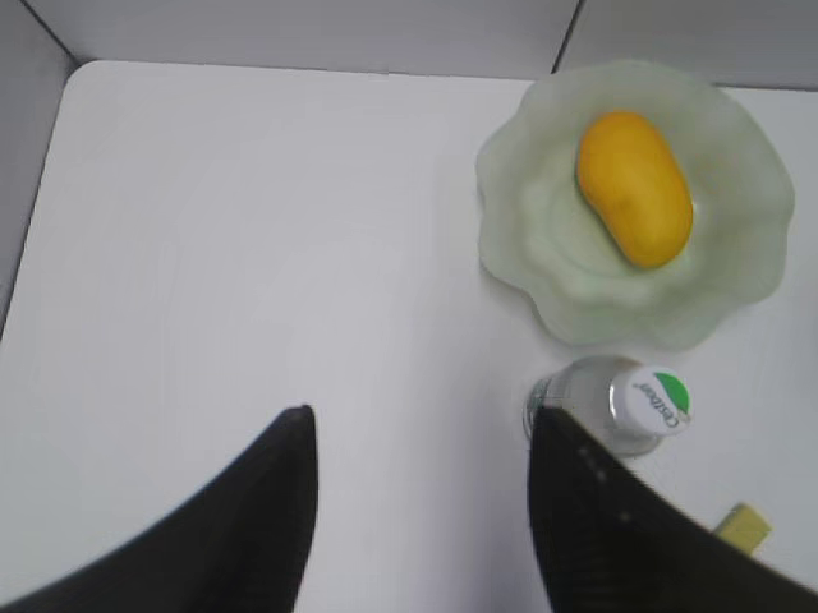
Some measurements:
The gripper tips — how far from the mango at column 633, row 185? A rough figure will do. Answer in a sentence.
The gap between the jaw tips and the mango at column 633, row 185 is about 36 centimeters.
